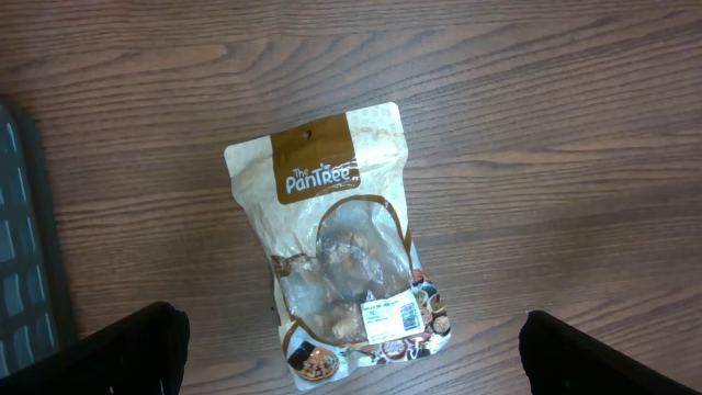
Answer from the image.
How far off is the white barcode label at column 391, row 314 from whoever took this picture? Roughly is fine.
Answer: Maybe 30 cm.
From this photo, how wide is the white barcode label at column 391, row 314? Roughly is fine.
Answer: Maybe 5 cm.
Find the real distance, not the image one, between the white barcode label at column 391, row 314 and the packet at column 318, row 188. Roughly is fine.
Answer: Close to 12 cm.
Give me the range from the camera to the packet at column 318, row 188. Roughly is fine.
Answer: 29 cm.
